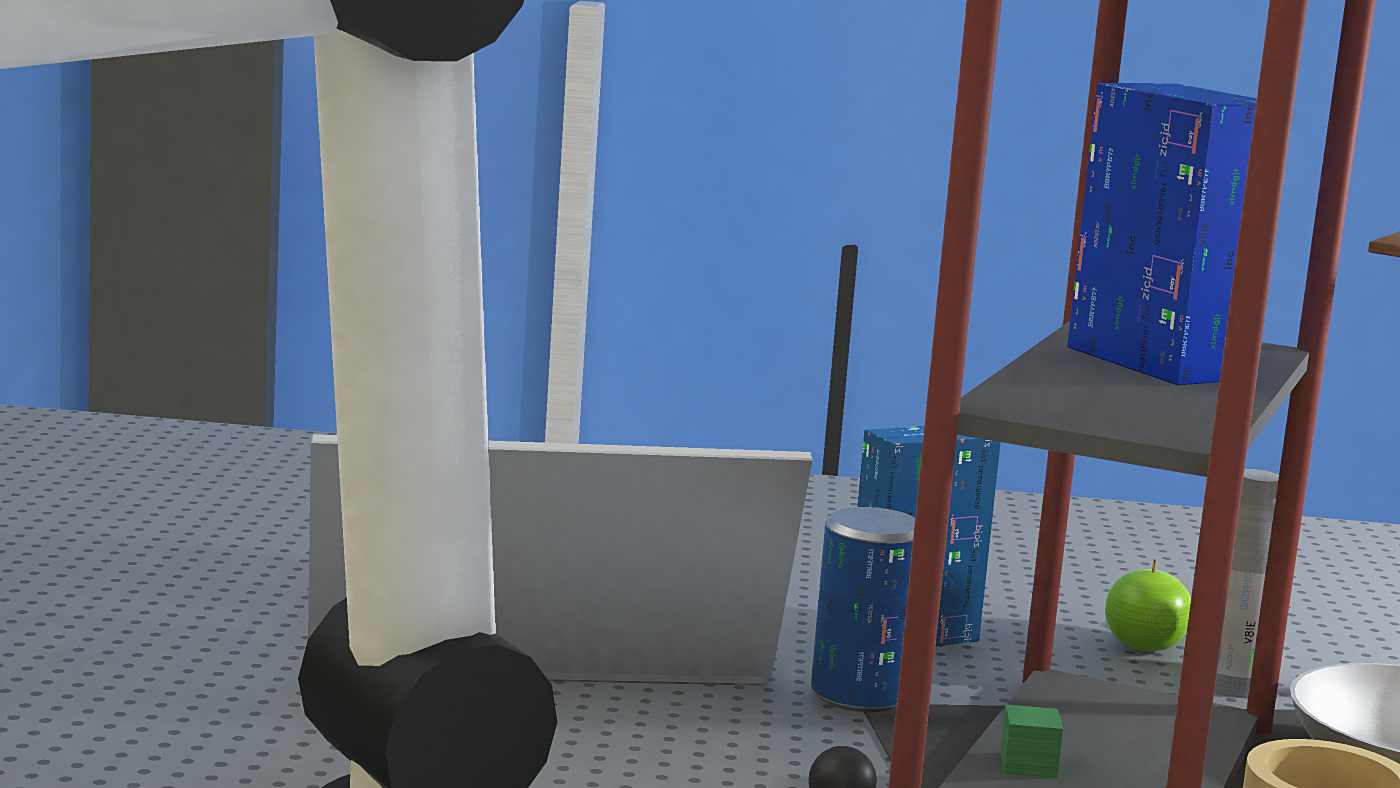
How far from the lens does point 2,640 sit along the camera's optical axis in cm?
147.2

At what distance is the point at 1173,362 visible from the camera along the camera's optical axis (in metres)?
1.286

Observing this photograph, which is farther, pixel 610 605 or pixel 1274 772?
pixel 610 605

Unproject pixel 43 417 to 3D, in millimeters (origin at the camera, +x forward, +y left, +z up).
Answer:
(2004, 590, -21)

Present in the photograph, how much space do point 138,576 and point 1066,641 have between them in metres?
0.674

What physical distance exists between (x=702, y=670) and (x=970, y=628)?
0.228m

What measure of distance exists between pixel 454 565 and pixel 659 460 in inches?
10.70

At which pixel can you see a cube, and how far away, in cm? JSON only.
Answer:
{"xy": [1031, 741], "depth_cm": 133.6}

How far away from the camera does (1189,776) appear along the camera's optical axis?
116.5 cm

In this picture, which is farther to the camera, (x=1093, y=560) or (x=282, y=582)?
(x=1093, y=560)

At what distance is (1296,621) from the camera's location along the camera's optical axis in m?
1.701

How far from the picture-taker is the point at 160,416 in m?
3.258

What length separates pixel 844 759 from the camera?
4.216ft

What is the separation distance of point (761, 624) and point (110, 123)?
6.523ft

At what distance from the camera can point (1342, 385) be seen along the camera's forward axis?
14.501ft

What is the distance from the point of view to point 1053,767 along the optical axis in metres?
1.339

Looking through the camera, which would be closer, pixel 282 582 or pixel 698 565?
pixel 698 565

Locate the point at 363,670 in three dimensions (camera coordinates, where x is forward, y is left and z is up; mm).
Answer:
(1133, 171, -141)

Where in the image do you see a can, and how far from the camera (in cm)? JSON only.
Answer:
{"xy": [862, 608], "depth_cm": 143.3}
